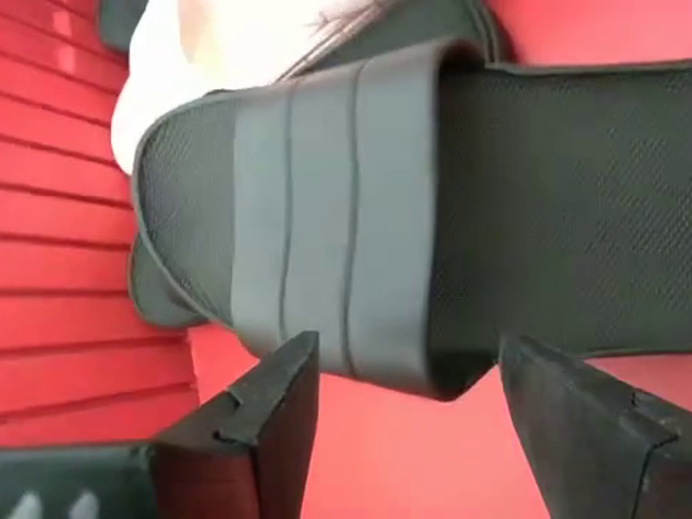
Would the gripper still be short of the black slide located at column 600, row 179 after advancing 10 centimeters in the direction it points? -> No.
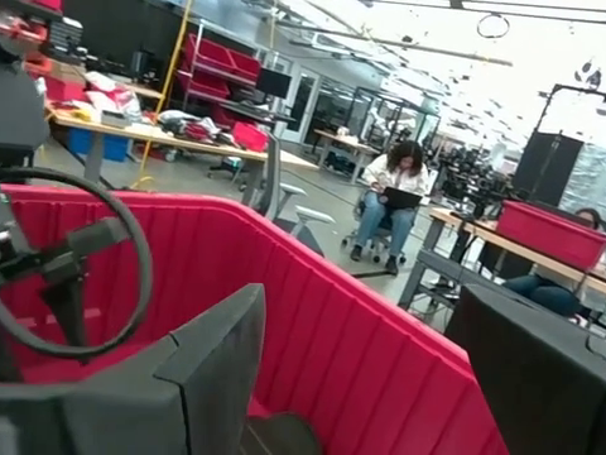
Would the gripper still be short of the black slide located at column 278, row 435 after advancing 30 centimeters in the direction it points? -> No.
